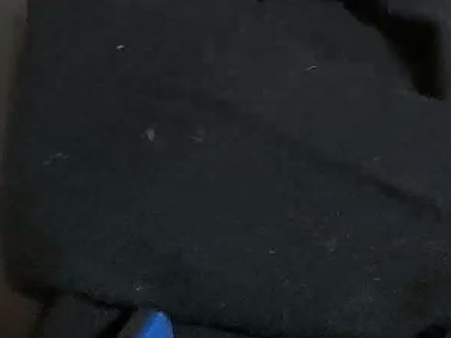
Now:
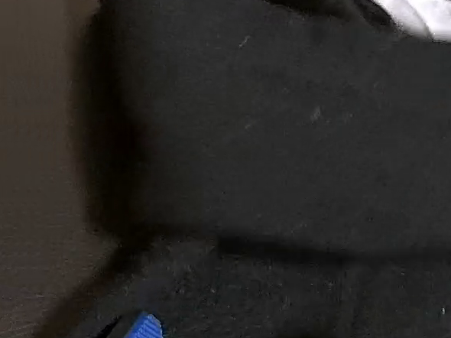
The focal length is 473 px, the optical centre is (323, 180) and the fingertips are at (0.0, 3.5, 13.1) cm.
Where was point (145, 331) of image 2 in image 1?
[156, 328]
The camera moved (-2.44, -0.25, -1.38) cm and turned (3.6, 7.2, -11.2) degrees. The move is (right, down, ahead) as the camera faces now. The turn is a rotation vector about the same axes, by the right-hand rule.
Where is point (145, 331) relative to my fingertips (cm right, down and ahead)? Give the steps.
Same point in image 1: (156, 328)
Lens distortion: too large to triangulate
Depth by eye ≈ 11.1 cm
Right of the camera ≈ -4.6 cm
Down from the camera ≈ 3.9 cm
Offset = (right, down, depth) - fingertips = (-4.6, 3.9, 11.1) - (0.0, 3.5, 13.1) = (-4.6, 0.4, -2.0) cm
Would closing now pinch that exact spot? maybe
